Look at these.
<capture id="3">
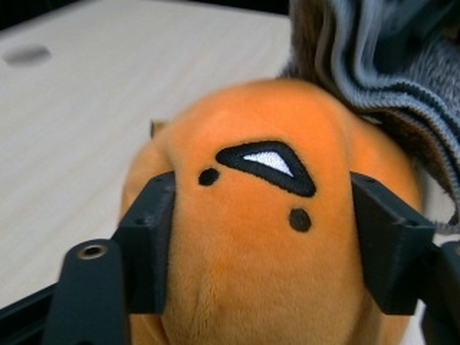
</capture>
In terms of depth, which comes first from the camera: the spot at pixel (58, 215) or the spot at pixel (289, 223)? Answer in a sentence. In this photo, of the spot at pixel (58, 215) and the spot at pixel (289, 223), the one closer to the camera is the spot at pixel (289, 223).
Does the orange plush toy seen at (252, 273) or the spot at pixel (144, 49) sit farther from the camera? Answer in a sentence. Of the two, the orange plush toy seen at (252, 273) and the spot at pixel (144, 49), the farther is the spot at pixel (144, 49).
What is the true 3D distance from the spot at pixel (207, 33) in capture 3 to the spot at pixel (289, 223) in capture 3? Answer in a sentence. Taking depth into account, the spot at pixel (207, 33) in capture 3 and the spot at pixel (289, 223) in capture 3 are 39.0 centimetres apart.
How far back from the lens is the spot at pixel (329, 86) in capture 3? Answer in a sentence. In camera coordinates, the spot at pixel (329, 86) in capture 3 has a depth of 12.3 centimetres.
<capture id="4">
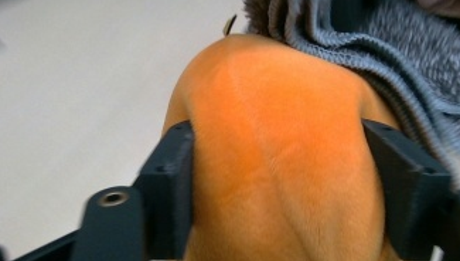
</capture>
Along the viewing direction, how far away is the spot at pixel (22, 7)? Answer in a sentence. The distance from the camera to the spot at pixel (22, 7) is 40.6 centimetres.
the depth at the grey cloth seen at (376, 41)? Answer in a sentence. The camera is separated from the grey cloth seen at (376, 41) by 11.9 centimetres.
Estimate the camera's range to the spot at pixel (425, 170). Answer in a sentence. The camera is separated from the spot at pixel (425, 170) by 6.6 centimetres.
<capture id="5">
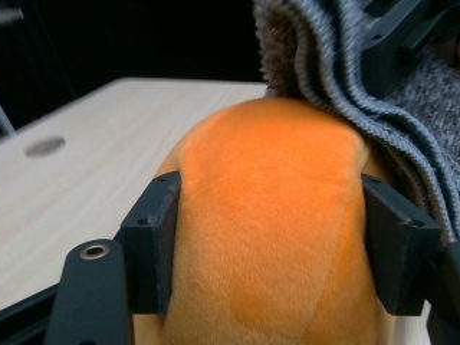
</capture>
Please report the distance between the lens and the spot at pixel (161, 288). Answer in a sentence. The estimated depth of the spot at pixel (161, 288) from the camera is 7.4 centimetres.
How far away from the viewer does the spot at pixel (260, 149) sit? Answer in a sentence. The spot at pixel (260, 149) sits 9.1 centimetres from the camera.
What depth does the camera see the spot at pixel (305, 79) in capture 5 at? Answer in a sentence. The depth of the spot at pixel (305, 79) in capture 5 is 10.4 centimetres.
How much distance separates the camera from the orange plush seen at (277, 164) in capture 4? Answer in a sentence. The camera is separated from the orange plush seen at (277, 164) in capture 4 by 7.8 centimetres.
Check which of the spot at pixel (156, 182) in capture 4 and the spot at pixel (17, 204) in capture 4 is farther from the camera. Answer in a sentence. Of the spot at pixel (156, 182) in capture 4 and the spot at pixel (17, 204) in capture 4, the more distant from the viewpoint is the spot at pixel (17, 204) in capture 4.
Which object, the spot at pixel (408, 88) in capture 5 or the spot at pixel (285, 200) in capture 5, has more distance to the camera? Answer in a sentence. Of the pair the spot at pixel (408, 88) in capture 5 and the spot at pixel (285, 200) in capture 5, the one farther out is the spot at pixel (408, 88) in capture 5.
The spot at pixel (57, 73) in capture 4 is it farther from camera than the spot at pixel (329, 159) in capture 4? Yes
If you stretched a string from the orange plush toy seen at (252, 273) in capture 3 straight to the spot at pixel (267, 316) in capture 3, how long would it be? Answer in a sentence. distance from the orange plush toy seen at (252, 273) in capture 3 to the spot at pixel (267, 316) in capture 3 is roughly 1.1 centimetres
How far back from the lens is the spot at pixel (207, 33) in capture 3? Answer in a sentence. The z-distance from the camera to the spot at pixel (207, 33) in capture 3 is 41.5 centimetres.
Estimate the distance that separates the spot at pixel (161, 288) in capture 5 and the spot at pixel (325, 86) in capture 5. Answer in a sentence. Measured in 3D, the distance from the spot at pixel (161, 288) in capture 5 to the spot at pixel (325, 86) in capture 5 is 8.0 centimetres.
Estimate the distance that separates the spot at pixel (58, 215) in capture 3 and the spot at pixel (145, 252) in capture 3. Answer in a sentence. The real-world distance between the spot at pixel (58, 215) in capture 3 and the spot at pixel (145, 252) in capture 3 is approximately 16.4 centimetres.
